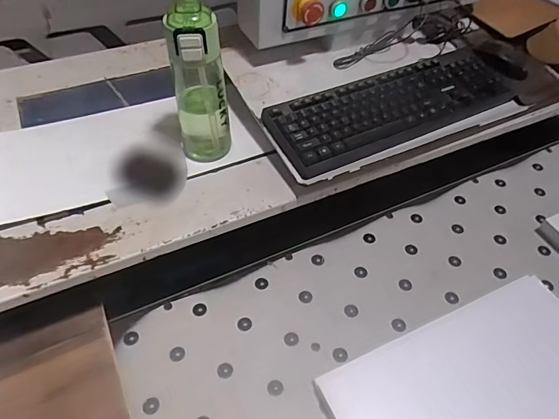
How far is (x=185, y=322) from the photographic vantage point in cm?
63.7

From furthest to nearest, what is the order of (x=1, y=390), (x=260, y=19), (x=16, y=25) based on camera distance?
(x=16, y=25) → (x=260, y=19) → (x=1, y=390)

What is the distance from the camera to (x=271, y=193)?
63.7 cm

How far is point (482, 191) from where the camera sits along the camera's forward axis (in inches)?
32.54

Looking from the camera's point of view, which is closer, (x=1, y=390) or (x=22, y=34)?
(x=1, y=390)

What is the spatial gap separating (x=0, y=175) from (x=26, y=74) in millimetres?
257

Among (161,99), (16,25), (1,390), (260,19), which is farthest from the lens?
(16,25)

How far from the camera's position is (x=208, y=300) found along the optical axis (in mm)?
658

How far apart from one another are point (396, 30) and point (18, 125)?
0.67m

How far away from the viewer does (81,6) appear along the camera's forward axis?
106.0cm

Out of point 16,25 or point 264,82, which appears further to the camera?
point 16,25

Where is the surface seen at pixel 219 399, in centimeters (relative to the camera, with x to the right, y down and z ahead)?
(-7.6, 24.3, 57.0)

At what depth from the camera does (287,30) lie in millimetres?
703

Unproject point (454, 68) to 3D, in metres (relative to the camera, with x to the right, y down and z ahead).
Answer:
(0.306, -0.247, 0.766)

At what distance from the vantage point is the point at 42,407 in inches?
21.91

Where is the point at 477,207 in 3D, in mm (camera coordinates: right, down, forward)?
(366, -4, 811)

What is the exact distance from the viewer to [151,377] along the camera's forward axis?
0.59 m

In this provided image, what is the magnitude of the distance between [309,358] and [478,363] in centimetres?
28.1

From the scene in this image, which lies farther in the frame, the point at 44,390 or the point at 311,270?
the point at 311,270

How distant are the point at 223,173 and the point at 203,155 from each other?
4.5cm

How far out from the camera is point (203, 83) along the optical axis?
0.61 metres

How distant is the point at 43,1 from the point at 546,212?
115.3 cm

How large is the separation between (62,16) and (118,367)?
0.87 metres
